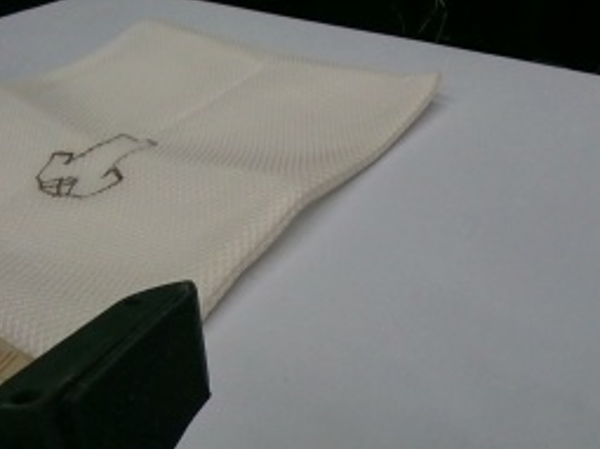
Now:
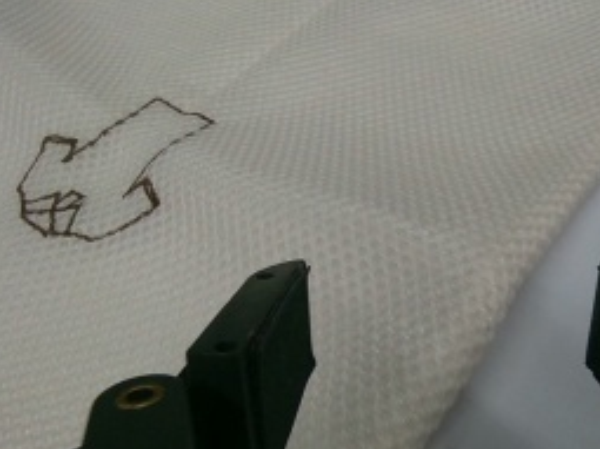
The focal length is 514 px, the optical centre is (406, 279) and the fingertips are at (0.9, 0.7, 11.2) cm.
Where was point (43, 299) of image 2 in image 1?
[54, 223]
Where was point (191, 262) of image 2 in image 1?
[141, 202]
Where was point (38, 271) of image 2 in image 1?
[50, 213]
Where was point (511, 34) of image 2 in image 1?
[336, 97]
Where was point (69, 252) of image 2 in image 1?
[69, 203]
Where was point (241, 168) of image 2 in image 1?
[171, 161]
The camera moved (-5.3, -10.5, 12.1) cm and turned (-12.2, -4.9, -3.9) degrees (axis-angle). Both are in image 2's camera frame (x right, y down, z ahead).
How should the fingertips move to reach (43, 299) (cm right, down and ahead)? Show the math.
In image 1: (54, 223)
Lens distortion: small
With the camera's turn undone = (54, 223) rotated by (12.2, 4.9, 3.9) degrees = (108, 91)
Shift in y = 91 - 299 = -208 px
Pixels from centre = 91 - 279 = -188 px
Depth = (focal length · move down - pixels from centre · move ahead) / shift = (514 · (-10.5) - (-188) · 12.1) / (-208) = (-5397 - (-2274.8)) / (-208) = -3122.2 / (-208) = 15.0 cm
Right of the camera = (x - centre x) · depth / focal length = (43 - 406) · 15.0 / 514 = -10.6 cm
Down from the camera = (y - centre y) · depth / focal length = (299 - 279) · 15.0 / 514 = 0.6 cm
From the fingertips = (right, down, depth) - fingertips = (-10.6, 0.6, 15.0) - (0.9, 0.7, 11.2) = (-11.5, -0.1, 3.8) cm
Would the fingertips close on that exact spot? no
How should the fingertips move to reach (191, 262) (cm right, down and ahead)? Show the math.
In image 1: (141, 202)
Lens distortion: small
With the camera's turn undone = (141, 202) rotated by (12.2, 4.9, 3.9) degrees = (190, 73)
Shift in y = 73 - 262 = -189 px
Pixels from centre = 73 - 279 = -206 px
Depth = (focal length · move down - pixels from centre · move ahead) / shift = (514 · (-10.5) - (-206) · 12.1) / (-189) = (-5397 - (-2492.6)) / (-189) = -2904.4 / (-189) = 15.4 cm
Right of the camera = (x - centre x) · depth / focal length = (191 - 406) · 15.4 / 514 = -6.4 cm
Down from the camera = (y - centre y) · depth / focal length = (262 - 279) · 15.4 / 514 = -0.5 cm
From the fingertips = (right, down, depth) - fingertips = (-6.4, -0.5, 15.4) - (0.9, 0.7, 11.2) = (-7.3, -1.2, 4.2) cm
Would the fingertips close on that exact spot? no
